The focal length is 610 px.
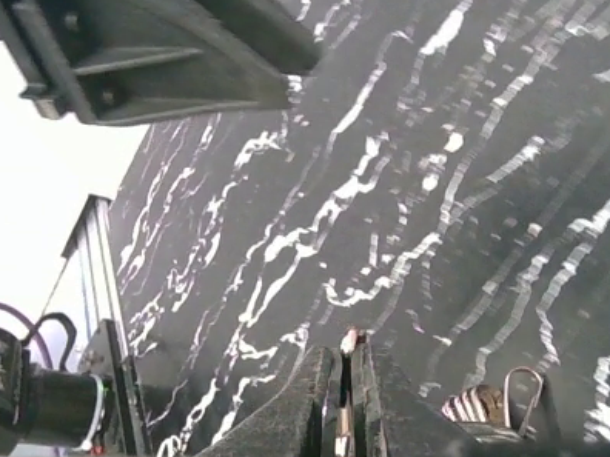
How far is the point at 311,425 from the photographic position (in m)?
0.09

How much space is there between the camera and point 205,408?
0.40 m

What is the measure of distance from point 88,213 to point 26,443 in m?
0.35

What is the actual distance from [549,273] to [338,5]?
10.69 inches

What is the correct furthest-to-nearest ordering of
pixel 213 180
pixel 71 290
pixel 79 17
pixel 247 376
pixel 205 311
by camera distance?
pixel 71 290, pixel 213 180, pixel 205 311, pixel 247 376, pixel 79 17

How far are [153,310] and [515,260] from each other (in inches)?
14.12

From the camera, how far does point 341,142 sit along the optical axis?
1.197 ft

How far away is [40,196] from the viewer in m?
0.75

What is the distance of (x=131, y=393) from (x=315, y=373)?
16.89 inches

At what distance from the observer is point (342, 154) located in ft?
1.18

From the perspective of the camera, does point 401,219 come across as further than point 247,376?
No

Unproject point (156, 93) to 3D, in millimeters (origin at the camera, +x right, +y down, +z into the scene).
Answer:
(-57, -52, 247)

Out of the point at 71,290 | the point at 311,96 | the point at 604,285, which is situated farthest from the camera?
the point at 71,290

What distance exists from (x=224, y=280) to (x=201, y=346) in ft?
0.16

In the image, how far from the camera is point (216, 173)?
500 millimetres

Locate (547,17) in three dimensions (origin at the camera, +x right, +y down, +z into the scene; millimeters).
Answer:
(106, -92, 262)

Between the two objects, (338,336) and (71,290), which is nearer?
(338,336)

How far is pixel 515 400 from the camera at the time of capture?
0.698 ft

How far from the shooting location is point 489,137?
0.877 ft

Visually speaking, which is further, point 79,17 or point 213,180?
point 213,180

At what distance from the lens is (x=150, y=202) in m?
0.61

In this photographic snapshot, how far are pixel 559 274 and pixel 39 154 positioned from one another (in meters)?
0.66

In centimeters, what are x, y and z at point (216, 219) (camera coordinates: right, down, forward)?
(-6.7, -0.6, 47.3)
